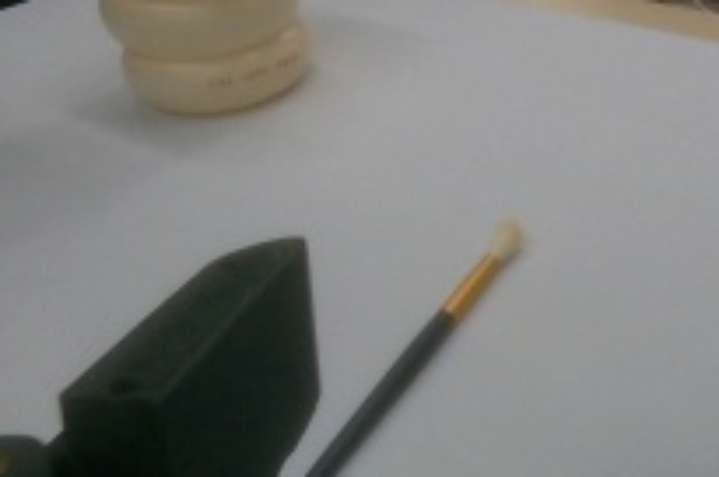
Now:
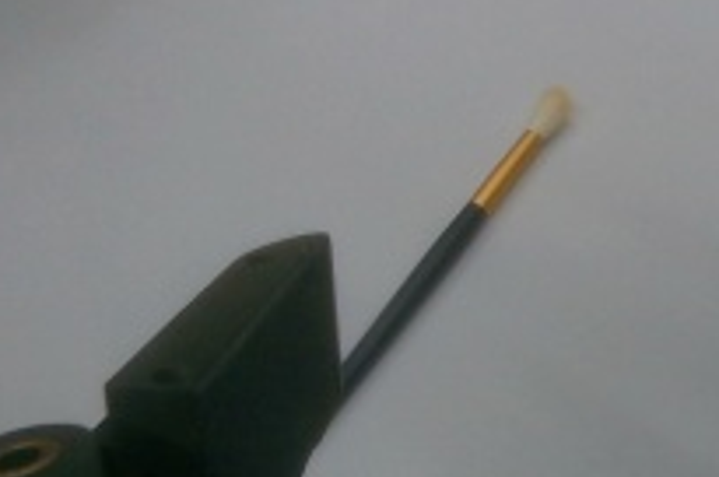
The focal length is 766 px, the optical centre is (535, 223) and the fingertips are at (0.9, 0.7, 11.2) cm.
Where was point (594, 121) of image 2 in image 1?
[547, 247]
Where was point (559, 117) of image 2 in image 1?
[513, 245]
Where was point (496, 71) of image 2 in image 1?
[457, 214]
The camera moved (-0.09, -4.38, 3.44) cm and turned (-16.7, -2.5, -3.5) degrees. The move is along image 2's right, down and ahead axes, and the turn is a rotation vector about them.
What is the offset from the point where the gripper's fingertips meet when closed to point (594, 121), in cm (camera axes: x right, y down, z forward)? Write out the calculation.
Match in image 1: (547, 247)
Lens distortion: small
Corrected for the turn = (547, 247) rotated by (16.7, 2.5, 3.5) degrees = (587, 21)
Disparity in y = 21 - 121 = -100 px
Pixels from centre = 21 - 223 = -202 px
Depth = (focal length * move down - pixels from centre * move ahead) / disparity = (766 * (-4.38) - (-202) * 3.44) / (-100) = (-3355.08 - (-694.88)) / (-100) = -2660.2 / (-100) = 26.6 cm
Right of the camera = (x - centre x) * depth / focal length = (594 - 535) * 26.6 / 766 = 2.0 cm
Down from the camera = (y - centre y) * depth / focal length = (121 - 223) * 26.6 / 766 = -3.5 cm
Offset = (right, down, depth) - fingertips = (2.0, -3.5, 26.6) - (0.9, 0.7, 11.2) = (1.1, -4.2, 15.4) cm
Would closing now pinch that exact spot? no
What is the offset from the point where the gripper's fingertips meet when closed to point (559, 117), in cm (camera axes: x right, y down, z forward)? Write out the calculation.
Match in image 1: (513, 245)
Lens distortion: small
Corrected for the turn = (513, 245) rotated by (16.7, 2.5, 3.5) degrees = (552, 17)
Disparity in y = 17 - 117 = -100 px
Pixels from centre = 17 - 223 = -206 px
Depth = (focal length * move down - pixels from centre * move ahead) / disparity = (766 * (-4.38) - (-206) * 3.44) / (-100) = (-3355.08 - (-708.64)) / (-100) = -2646.44 / (-100) = 26.5 cm
Right of the camera = (x - centre x) * depth / focal length = (559 - 535) * 26.5 / 766 = 0.8 cm
Down from the camera = (y - centre y) * depth / focal length = (117 - 223) * 26.5 / 766 = -3.7 cm
Offset = (right, down, depth) - fingertips = (0.8, -3.7, 26.5) - (0.9, 0.7, 11.2) = (-0.1, -4.4, 15.3) cm
Would closing now pinch that exact spot? no
